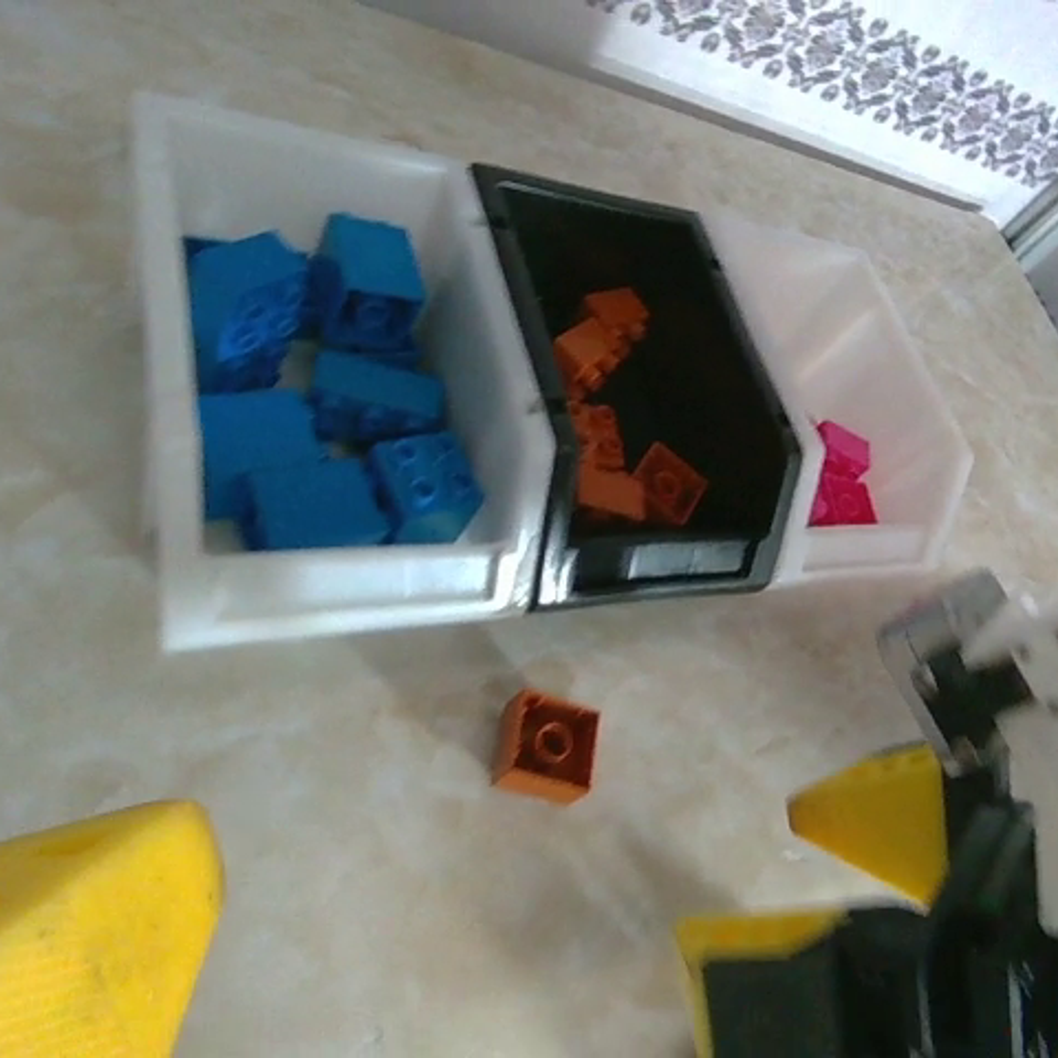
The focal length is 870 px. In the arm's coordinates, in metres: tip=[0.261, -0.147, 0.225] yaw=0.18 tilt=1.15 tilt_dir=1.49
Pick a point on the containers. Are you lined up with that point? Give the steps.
Containers: pixel (331, 602)
Spot straight below the gripper: (264, 1034)
Offset right in the picture ≈ -0.016 m, after correcting for the viewing angle (in raw pixels, the point is right of the landing spot)
Offset up in the picture ≈ 0.119 m
Picture right, in the arm's axes = (cos(yaw), sin(yaw)) = (cos(0.18), sin(0.18)) = (0.984, 0.179)
Picture up, in the arm's axes = (-sin(yaw), cos(yaw)) = (-0.179, 0.984)
Move = offset right · picture right + offset up · picture up = -0.016 · (0.984, 0.179) + 0.119 · (-0.179, 0.984) = (-0.037, 0.114) m
Target = tip + move = (0.261, -0.147) + (-0.037, 0.114) = (0.224, -0.033) m
Distance to move = √((-0.037)² + 0.114²) = 0.120 m
Lined up (within 0.02 m)? 0.120 ≥ 0.02, so no
